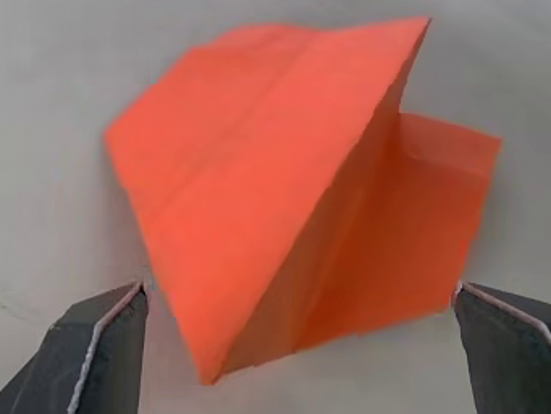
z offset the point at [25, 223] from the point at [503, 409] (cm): 8.5
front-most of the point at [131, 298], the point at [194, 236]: point at [131, 298]
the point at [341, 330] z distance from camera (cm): 15.5
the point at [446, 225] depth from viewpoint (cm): 16.5
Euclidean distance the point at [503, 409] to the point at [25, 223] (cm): 13.1
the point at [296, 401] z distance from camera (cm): 14.7
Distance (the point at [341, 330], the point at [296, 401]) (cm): 2.1
